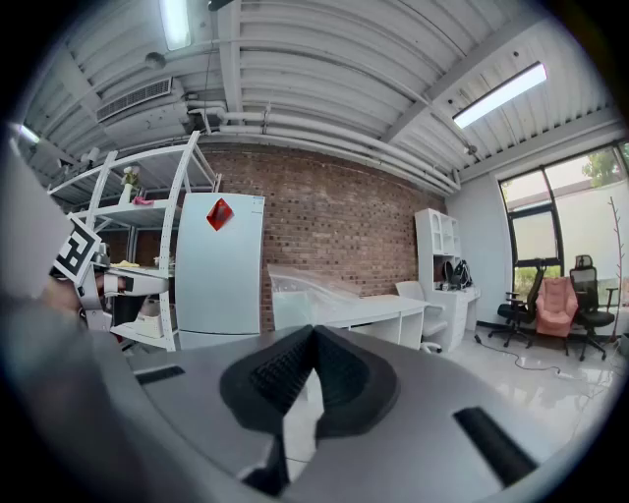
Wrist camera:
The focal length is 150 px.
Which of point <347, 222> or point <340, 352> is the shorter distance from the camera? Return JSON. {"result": "point <340, 352>"}
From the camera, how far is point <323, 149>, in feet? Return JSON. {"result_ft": 5.5}
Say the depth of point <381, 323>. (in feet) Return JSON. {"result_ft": 4.4}
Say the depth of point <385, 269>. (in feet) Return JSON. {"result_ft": 6.1}
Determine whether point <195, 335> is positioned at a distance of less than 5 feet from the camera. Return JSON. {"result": true}
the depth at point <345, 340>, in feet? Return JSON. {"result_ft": 0.3}
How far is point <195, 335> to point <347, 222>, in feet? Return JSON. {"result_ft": 5.7}
